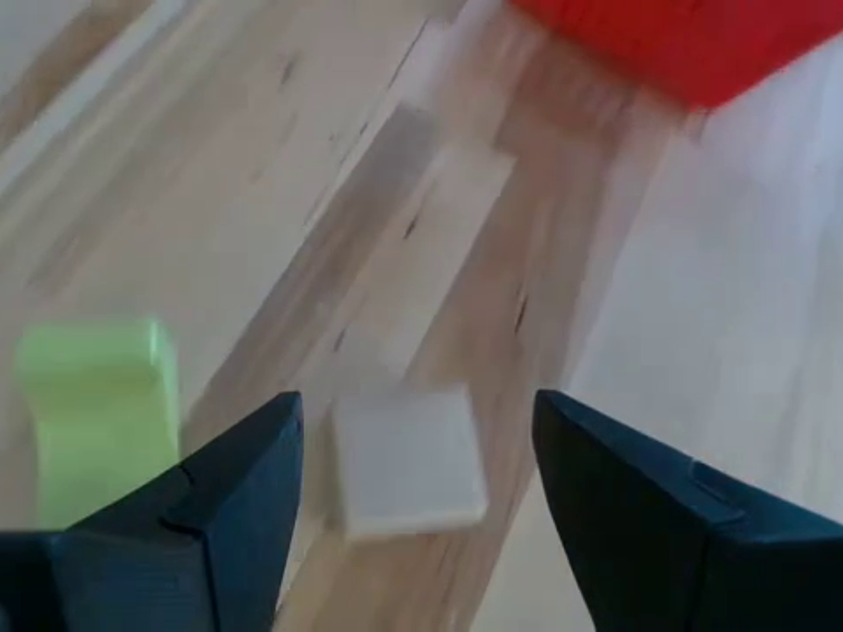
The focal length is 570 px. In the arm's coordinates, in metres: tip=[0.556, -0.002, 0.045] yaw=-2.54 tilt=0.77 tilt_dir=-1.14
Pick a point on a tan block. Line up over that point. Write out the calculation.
Tan block: pixel (408, 460)
Where the gripper would land: (381, 452)
Offset right in the image: about 0.007 m
Offset up in the image: about -0.002 m
Image right, in the arm's axes = (cos(yaw), sin(yaw)) = (cos(-2.54), sin(-2.54)) = (-0.824, -0.566)
Image up, in the arm's axes = (-sin(yaw), cos(yaw)) = (0.566, -0.824)
Move = offset right * image right + offset up * image up = 0.007 * (-0.824, -0.566) + (-0.002) * (0.566, -0.824) = (-0.007, -0.002) m
Target = tip + move = (0.556, -0.002) + (-0.007, -0.002) = (0.549, -0.004) m
Length of the move = sqrt((-0.007)^2 + (-0.002)^2) = 0.007 m
Lined up to begin with (within 0.02 m)? 0.007 < 0.02, so yes
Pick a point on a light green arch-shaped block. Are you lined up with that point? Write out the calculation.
Light green arch-shaped block: pixel (100, 413)
Where the gripper would land: (381, 452)
Offset right in the image: about -0.067 m
Offset up in the image: about 0.003 m
Image right, in the arm's axes = (cos(yaw), sin(yaw)) = (cos(-2.54), sin(-2.54)) = (-0.824, -0.566)
Image up, in the arm's axes = (-sin(yaw), cos(yaw)) = (0.566, -0.824)
Move = offset right * image right + offset up * image up = -0.067 * (-0.824, -0.566) + 0.003 * (0.566, -0.824) = (0.057, 0.035) m
Target = tip + move = (0.556, -0.002) + (0.057, 0.035) = (0.613, 0.033) m
Length of the move = sqrt(0.057^2 + 0.035^2) = 0.067 m
Lined up (within 0.02 m)? 0.067 >= 0.02, so no
